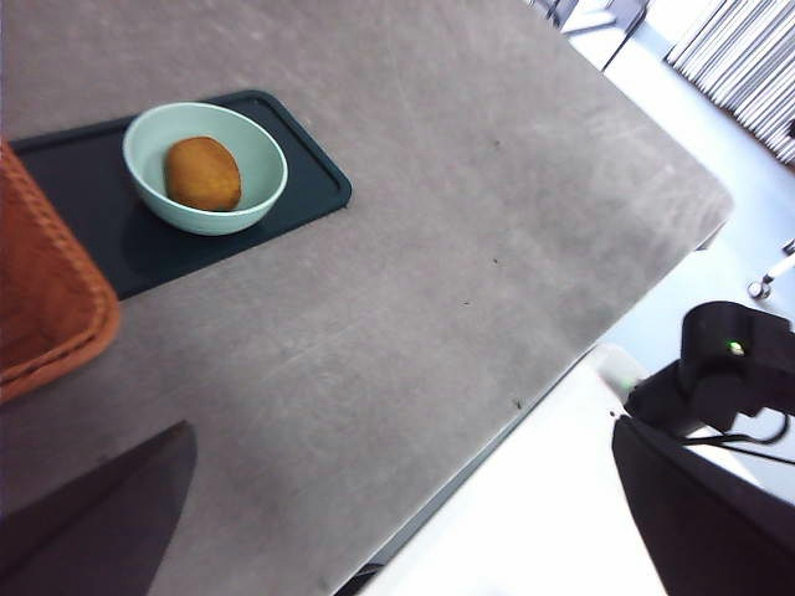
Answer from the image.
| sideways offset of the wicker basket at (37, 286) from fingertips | Left by 9 inches |
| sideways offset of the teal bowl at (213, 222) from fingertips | Left by 6 inches |
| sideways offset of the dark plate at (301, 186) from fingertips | Left by 4 inches |
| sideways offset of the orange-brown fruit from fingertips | Left by 6 inches |
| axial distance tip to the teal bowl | 13 inches |
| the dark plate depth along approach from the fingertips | 17 inches |
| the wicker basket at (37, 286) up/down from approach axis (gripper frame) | Down by 2 inches |
